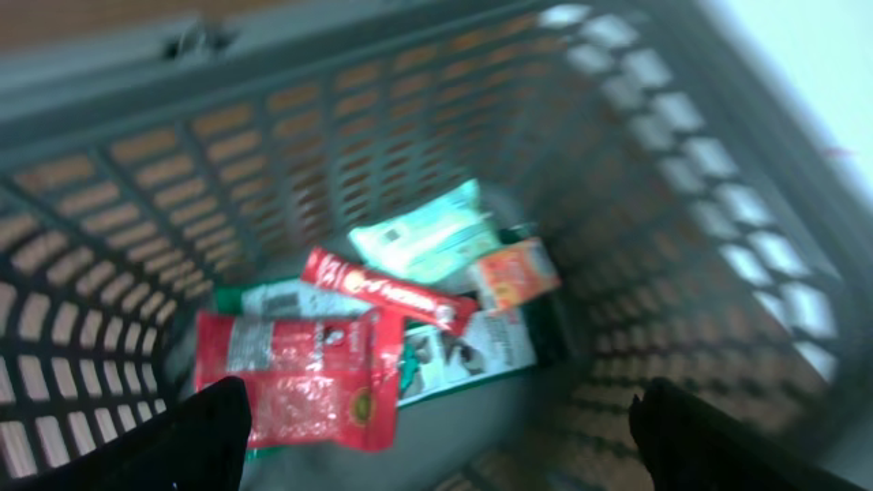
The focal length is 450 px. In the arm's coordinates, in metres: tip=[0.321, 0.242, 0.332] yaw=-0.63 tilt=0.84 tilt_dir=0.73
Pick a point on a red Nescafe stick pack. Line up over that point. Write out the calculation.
Red Nescafe stick pack: at (441, 308)
Where the gripper would land: (358, 410)
Gap right in the picture ≈ 0.061 m
Gap up in the picture ≈ 0.081 m
Picture right, in the arm's axes = (cos(yaw), sin(yaw)) = (cos(-0.63), sin(-0.63)) = (0.808, -0.589)
Picture up, in the arm's axes = (-sin(yaw), cos(yaw)) = (0.589, 0.808)
Move = gap right × picture right + gap up × picture up = 0.061 × (0.808, -0.589) + 0.081 × (0.589, 0.808) = (0.097, 0.030) m
Target = tip + move = (0.321, 0.242) + (0.097, 0.030) = (0.418, 0.272) m
Distance to move = √(0.097² + 0.030²) = 0.102 m
Lined up to begin with (within 0.02 m)? 0.102 ≥ 0.02, so no
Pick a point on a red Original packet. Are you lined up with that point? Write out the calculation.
Red Original packet: at (314, 366)
Where the gripper would land: (358, 410)
Gap right in the picture ≈ -0.037 m
Gap up in the picture ≈ 0.032 m
Picture right, in the arm's axes = (cos(yaw), sin(yaw)) = (cos(-0.63), sin(-0.63)) = (0.808, -0.589)
Picture up, in the arm's axes = (-sin(yaw), cos(yaw)) = (0.589, 0.808)
Move = gap right × picture right + gap up × picture up = -0.037 × (0.808, -0.589) + 0.032 × (0.589, 0.808) = (-0.011, 0.048) m
Target = tip + move = (0.321, 0.242) + (-0.011, 0.048) = (0.310, 0.290) m
Distance to move = √((-0.011)² + 0.048²) = 0.049 m
Lined up (within 0.02 m)? 0.049 ≥ 0.02, so no
